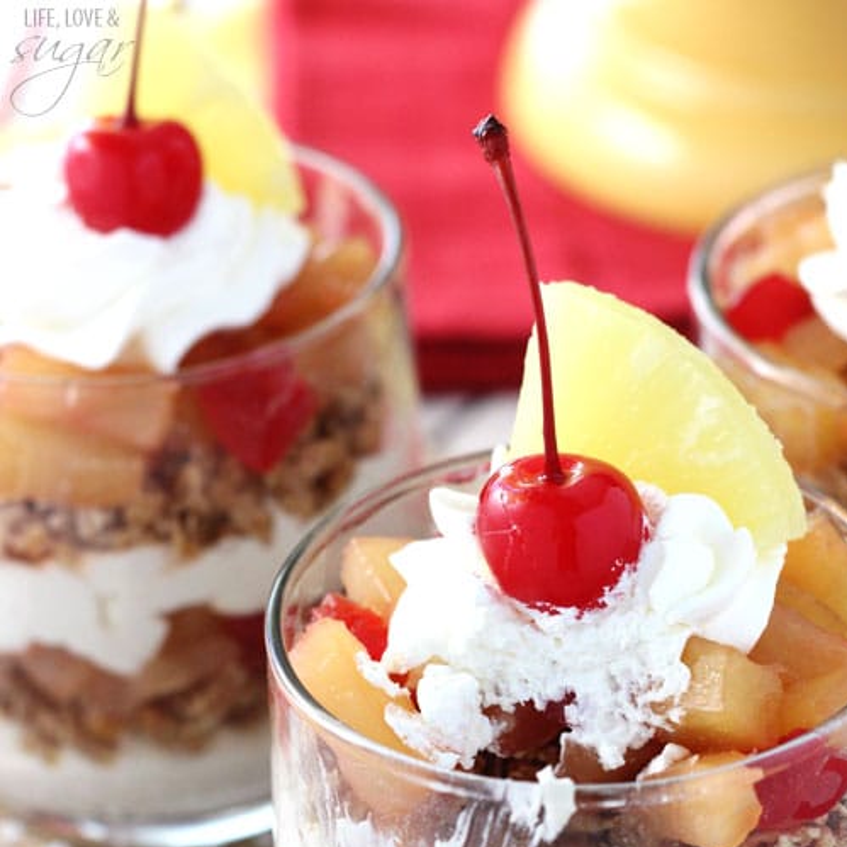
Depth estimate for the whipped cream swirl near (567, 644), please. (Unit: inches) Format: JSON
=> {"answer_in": 15.7}
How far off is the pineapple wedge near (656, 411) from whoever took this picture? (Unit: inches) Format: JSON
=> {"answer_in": 16.1}
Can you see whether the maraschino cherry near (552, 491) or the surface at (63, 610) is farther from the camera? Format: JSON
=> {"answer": "surface at (63, 610)"}
